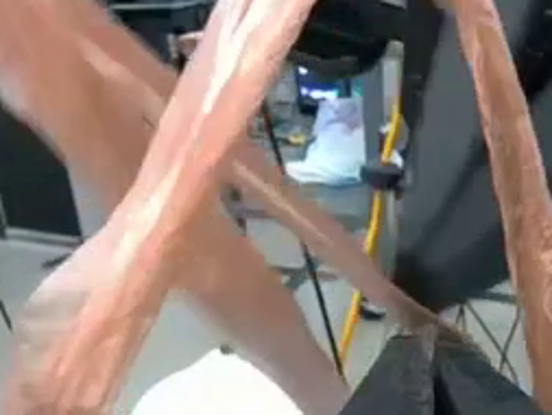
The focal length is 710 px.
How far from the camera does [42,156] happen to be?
3.46 metres

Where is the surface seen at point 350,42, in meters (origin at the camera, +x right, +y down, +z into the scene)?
(0.019, -0.041, 0.181)

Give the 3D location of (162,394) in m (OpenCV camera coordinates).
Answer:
(-0.071, 0.120, 0.460)

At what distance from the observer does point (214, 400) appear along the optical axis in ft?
1.47

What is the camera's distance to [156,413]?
446 mm

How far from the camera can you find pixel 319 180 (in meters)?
2.68

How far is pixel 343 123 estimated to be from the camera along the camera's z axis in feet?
9.13

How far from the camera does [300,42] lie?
0.18m

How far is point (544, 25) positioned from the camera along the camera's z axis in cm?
11.8

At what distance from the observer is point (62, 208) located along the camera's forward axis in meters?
3.52

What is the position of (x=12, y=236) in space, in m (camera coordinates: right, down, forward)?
(-1.277, 0.153, 3.669)

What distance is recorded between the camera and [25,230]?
3.66 metres
